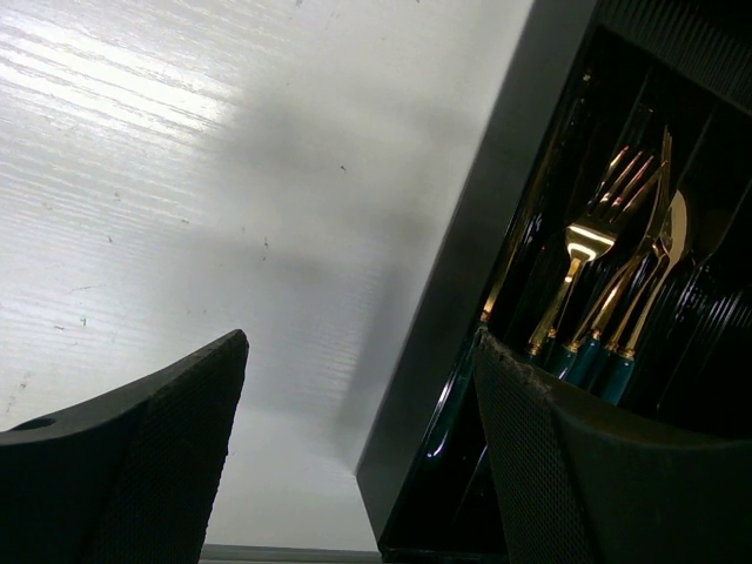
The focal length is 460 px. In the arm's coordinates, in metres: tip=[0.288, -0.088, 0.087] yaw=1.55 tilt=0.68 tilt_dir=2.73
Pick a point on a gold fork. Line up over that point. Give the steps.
Gold fork: pixel (591, 235)
Going straight down, the gripper lands at: (316, 281)
Gap right in the picture ~ 0.123 m
Gap up in the picture ~ 0.023 m
Picture right, in the arm's axes = (cos(yaw), sin(yaw)) = (cos(1.55), sin(1.55)) = (0.021, 1.000)
Picture up, in the arm's axes = (-sin(yaw), cos(yaw)) = (-1.000, 0.021)
Move = gap right * picture right + gap up * picture up = 0.123 * (0.021, 1.000) + 0.023 * (-1.000, 0.021) = (-0.020, 0.123) m
New position = tip + move = (0.288, -0.088) + (-0.020, 0.123) = (0.268, 0.035) m
Length of the move = sqrt((-0.020)**2 + 0.123**2) = 0.125 m
Lined up already (within 0.02 m)? 0.125 >= 0.02, so no
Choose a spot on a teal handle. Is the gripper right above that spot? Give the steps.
Teal handle: pixel (623, 367)
Going straight down, the gripper lands at: (316, 281)
Gap right in the picture ~ 0.157 m
Gap up in the picture ~ -0.050 m
Picture right, in the arm's axes = (cos(yaw), sin(yaw)) = (cos(1.55), sin(1.55)) = (0.021, 1.000)
Picture up, in the arm's axes = (-sin(yaw), cos(yaw)) = (-1.000, 0.021)
Move = gap right * picture right + gap up * picture up = 0.157 * (0.021, 1.000) + (-0.050) * (-1.000, 0.021) = (0.053, 0.156) m
New position = tip + move = (0.288, -0.088) + (0.053, 0.156) = (0.341, 0.068) m
Length of the move = sqrt(0.053**2 + 0.156**2) = 0.165 m
Lined up (within 0.02 m)? 0.165 >= 0.02, so no
